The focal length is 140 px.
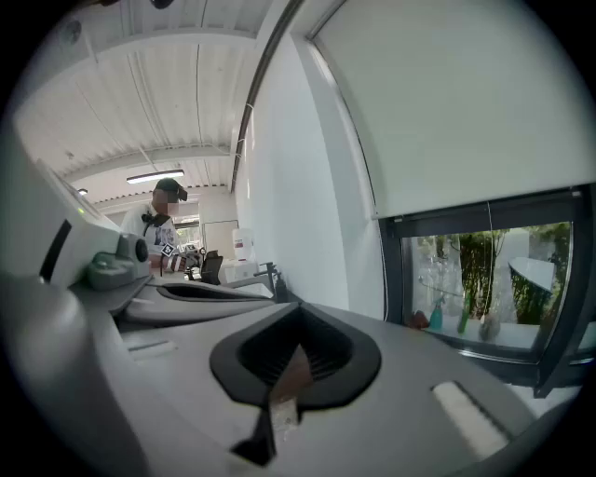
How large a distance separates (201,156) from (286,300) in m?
2.65

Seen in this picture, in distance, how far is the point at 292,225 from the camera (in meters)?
0.73

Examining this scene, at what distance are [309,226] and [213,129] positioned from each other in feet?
7.69

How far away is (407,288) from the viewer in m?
0.57

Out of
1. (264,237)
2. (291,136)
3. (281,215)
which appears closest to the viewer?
(291,136)

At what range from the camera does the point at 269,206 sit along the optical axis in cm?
103.4

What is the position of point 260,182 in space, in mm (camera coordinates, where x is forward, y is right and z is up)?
(1201, -362, 492)

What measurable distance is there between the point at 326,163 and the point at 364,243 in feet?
1.02

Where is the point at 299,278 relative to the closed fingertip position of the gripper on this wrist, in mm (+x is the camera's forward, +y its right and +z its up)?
(631, 3, -172)

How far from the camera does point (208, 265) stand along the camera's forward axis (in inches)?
95.51

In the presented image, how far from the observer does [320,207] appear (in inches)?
19.75

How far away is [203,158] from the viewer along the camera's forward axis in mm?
2015

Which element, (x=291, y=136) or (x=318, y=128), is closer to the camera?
(x=318, y=128)

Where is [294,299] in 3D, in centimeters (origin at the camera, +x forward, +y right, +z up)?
(76.8, -3.2, -36.5)

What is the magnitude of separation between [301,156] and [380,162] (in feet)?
1.07

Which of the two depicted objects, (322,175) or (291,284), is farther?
(291,284)

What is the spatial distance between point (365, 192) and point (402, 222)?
0.19 metres

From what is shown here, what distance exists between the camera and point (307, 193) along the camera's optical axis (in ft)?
1.86

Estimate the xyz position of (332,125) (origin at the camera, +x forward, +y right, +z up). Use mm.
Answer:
(463, 129, 440)

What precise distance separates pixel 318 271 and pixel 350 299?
0.17 meters

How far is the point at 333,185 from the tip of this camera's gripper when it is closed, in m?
0.41

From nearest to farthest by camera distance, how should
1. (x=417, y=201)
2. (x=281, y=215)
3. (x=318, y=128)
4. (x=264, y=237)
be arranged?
(x=417, y=201), (x=318, y=128), (x=281, y=215), (x=264, y=237)

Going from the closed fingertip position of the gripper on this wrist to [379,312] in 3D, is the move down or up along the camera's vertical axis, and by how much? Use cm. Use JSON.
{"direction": "down", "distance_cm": 28.2}

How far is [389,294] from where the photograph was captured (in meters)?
0.53

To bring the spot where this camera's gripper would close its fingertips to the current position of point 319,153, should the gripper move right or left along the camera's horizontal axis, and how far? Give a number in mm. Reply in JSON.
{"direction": "right", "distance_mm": 78}

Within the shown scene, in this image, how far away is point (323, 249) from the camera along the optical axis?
521 mm
